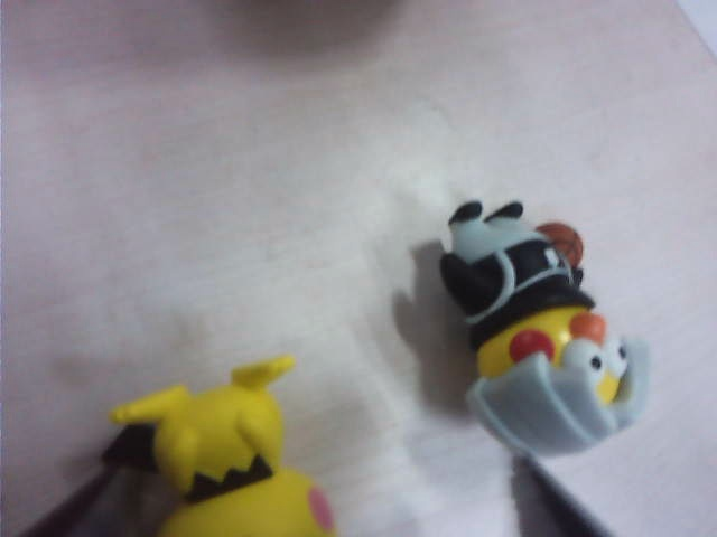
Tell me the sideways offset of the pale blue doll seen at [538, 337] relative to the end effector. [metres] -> 0.04m to the right
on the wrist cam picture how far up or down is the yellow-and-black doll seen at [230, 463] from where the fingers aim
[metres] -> 0.01m up
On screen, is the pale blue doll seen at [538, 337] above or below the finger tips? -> above
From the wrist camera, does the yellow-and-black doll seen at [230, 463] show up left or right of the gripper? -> left
